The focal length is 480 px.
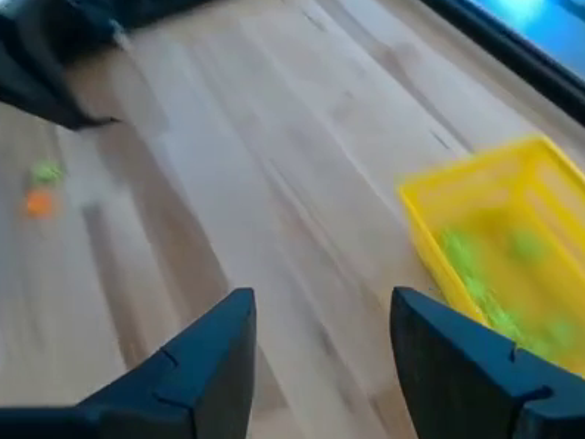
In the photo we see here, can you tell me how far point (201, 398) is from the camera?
0.196 feet

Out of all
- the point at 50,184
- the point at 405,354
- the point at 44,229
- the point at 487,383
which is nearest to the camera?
the point at 487,383

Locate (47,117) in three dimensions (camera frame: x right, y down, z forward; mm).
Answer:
(-157, -66, 304)

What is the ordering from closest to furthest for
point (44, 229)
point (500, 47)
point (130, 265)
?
point (130, 265) → point (44, 229) → point (500, 47)

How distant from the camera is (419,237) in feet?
1.045

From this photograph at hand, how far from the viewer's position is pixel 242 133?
438mm

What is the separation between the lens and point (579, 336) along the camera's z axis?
0.974ft

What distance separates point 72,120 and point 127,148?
0.449 feet

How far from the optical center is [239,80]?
18.94 inches

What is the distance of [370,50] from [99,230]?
0.314m

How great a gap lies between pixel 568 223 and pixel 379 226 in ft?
0.416

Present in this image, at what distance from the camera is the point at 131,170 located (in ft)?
1.398

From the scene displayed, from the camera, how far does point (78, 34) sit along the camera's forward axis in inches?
20.47

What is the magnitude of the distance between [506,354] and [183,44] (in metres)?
0.522

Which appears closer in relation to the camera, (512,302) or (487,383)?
(487,383)

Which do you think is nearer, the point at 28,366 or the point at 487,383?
the point at 487,383

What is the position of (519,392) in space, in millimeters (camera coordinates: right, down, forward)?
(29, 22, 62)

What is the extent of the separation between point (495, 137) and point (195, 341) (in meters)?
0.390

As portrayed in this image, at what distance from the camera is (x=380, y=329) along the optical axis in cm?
32.0

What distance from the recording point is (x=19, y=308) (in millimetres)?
355

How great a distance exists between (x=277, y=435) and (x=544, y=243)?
22.3 cm

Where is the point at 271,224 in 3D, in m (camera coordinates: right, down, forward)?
(-0.016, 0.004, 0.378)

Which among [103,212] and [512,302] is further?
[103,212]
